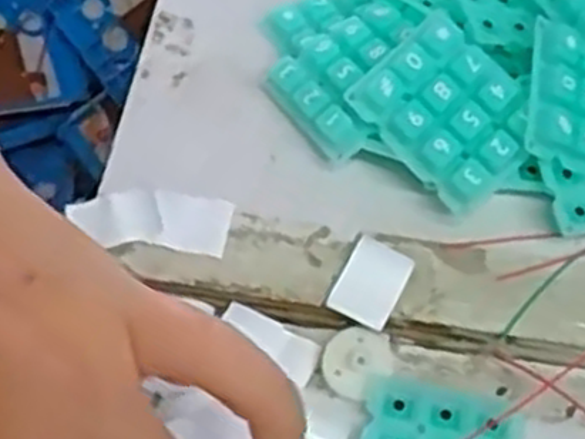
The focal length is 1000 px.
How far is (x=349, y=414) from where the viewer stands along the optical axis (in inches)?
12.59

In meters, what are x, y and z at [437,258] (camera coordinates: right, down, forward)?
(0.050, 0.013, 0.339)

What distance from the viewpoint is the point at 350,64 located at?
0.354 m

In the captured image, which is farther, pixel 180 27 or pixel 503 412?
pixel 180 27

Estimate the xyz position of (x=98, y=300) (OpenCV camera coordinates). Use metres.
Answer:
(-0.044, 0.018, 0.234)

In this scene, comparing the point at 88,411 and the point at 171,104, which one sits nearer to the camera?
the point at 88,411

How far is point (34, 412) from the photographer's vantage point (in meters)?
0.215

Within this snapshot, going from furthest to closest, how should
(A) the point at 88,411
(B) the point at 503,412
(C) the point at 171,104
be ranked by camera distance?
(C) the point at 171,104 → (B) the point at 503,412 → (A) the point at 88,411

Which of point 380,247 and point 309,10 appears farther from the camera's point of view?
point 309,10

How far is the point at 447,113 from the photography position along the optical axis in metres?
0.335

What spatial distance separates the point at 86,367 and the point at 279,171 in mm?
144

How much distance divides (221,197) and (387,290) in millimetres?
65

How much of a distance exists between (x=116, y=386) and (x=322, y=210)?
133mm

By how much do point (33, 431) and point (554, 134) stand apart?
193 mm

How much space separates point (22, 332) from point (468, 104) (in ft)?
0.583

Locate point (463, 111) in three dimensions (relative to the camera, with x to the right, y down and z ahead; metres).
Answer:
(0.058, -0.036, 0.335)

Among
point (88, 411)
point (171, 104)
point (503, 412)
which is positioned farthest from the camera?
point (171, 104)

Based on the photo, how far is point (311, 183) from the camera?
352mm

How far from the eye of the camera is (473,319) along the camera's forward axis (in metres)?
0.329

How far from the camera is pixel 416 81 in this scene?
33.7 cm

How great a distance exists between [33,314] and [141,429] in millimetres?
35

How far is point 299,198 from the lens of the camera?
34.6cm

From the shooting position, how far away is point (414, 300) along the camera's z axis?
0.330m
